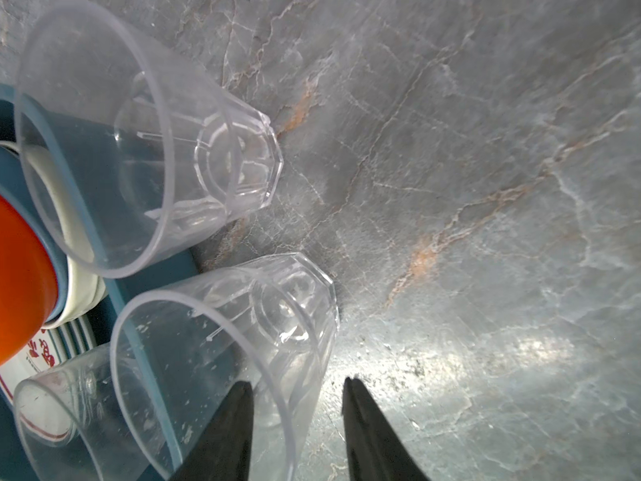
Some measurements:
**In this picture, how far from the camera is pixel 513,285?**
13.4 cm.

**Let me check the distance from pixel 311,177 to pixel 81,327.**
22.7 cm.

**How far away does pixel 392,397 sit from the point where this was shot?**
16.5 cm.

**How far does the camera sit from pixel 606,464?**
13.7 cm.

**Does pixel 81,327 lie beyond 14 cm of the camera? True or false?**
True.

